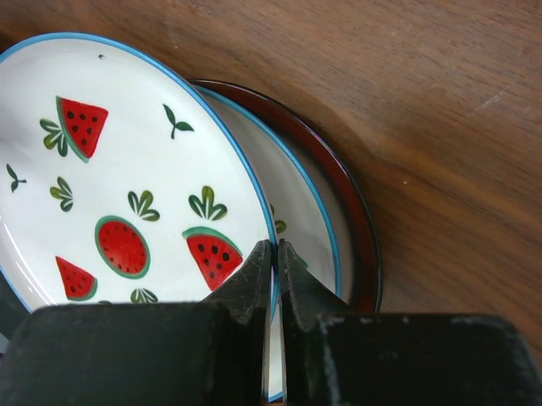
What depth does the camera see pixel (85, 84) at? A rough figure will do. 161 millimeters
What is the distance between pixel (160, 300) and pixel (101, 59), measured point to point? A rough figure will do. 133 millimeters
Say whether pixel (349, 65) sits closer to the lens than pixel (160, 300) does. yes
